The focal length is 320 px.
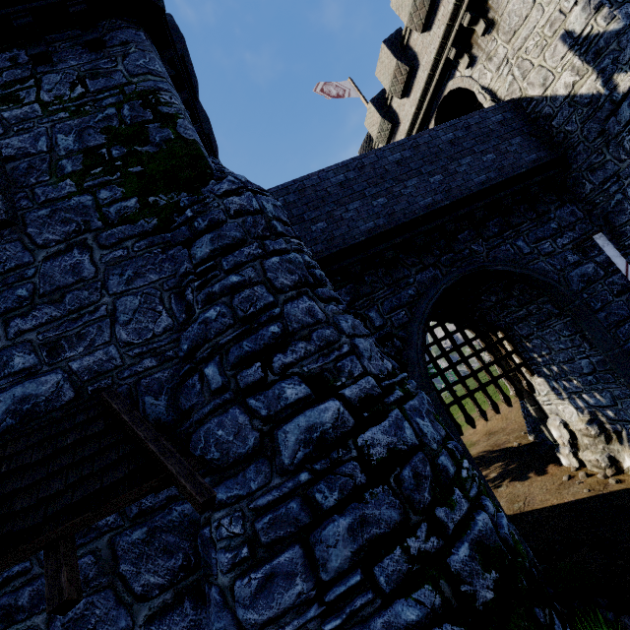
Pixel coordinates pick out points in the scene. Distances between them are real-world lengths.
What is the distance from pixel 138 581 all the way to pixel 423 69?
16602 millimetres

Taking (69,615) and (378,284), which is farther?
(378,284)

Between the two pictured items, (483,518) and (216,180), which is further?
(216,180)

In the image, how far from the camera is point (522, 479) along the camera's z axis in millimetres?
11500

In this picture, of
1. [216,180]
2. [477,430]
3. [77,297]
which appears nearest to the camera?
[77,297]

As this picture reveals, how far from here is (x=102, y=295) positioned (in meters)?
4.62

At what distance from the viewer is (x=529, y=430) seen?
1432 centimetres

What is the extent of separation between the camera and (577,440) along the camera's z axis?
1036cm

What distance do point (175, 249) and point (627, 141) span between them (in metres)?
11.0

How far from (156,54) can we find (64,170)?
11.1 feet

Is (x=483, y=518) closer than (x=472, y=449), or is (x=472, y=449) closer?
(x=483, y=518)

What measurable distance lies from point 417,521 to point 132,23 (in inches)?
397

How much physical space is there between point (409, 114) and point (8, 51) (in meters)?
13.5

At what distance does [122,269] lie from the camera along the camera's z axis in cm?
476

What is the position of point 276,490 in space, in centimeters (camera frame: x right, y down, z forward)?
(-42, 188, 337)

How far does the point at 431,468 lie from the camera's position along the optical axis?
144 inches

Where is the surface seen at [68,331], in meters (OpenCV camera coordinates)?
(-3.47, 0.23, 4.44)

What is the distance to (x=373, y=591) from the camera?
3033mm

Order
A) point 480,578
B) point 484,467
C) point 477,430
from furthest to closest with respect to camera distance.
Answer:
point 477,430 > point 484,467 > point 480,578

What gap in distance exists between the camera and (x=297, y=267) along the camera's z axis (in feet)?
16.0

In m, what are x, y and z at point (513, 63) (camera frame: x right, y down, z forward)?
(6.13, -7.78, 9.74)

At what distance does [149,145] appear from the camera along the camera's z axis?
18.1 ft

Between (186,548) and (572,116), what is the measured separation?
43.4 feet
